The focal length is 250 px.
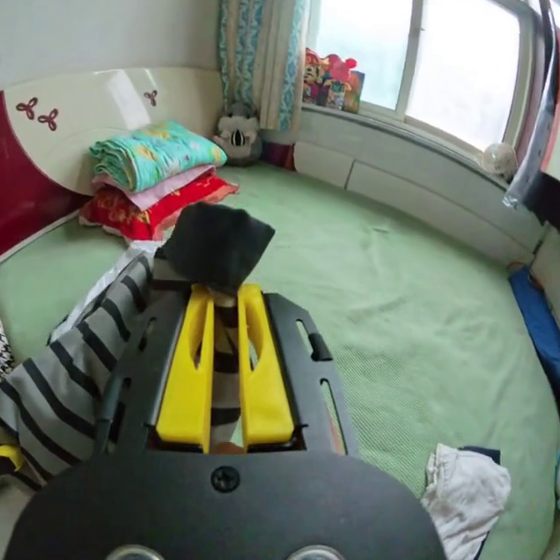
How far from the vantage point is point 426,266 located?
102.3 cm

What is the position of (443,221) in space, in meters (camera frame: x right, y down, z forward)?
(1.031, -0.366, 1.363)

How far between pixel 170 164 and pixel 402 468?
1.141 metres

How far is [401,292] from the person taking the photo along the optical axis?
0.838 meters

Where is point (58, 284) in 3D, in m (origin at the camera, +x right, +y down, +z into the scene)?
(-0.660, 0.006, 0.545)

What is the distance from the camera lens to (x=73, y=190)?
2.352ft

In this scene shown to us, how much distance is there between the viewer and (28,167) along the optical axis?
0.512m

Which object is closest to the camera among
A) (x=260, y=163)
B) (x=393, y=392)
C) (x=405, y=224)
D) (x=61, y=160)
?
(x=393, y=392)

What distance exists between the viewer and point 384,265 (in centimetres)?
94.7

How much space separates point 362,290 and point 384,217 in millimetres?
705

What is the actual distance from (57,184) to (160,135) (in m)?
0.462

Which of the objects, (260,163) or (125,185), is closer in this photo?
(125,185)

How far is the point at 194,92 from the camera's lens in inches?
44.50

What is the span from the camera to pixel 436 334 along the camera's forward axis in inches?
28.14

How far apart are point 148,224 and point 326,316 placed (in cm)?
67.4

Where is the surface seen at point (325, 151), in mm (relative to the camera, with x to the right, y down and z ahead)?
(305, -797, 1442)

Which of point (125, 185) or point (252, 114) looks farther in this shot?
point (252, 114)

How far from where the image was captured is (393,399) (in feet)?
1.707

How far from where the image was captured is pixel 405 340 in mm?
667

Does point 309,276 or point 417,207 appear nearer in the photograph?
point 309,276

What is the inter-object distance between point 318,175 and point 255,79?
0.727 meters

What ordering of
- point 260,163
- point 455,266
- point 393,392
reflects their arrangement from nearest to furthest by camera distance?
point 393,392
point 455,266
point 260,163

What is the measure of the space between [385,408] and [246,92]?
173.3 cm
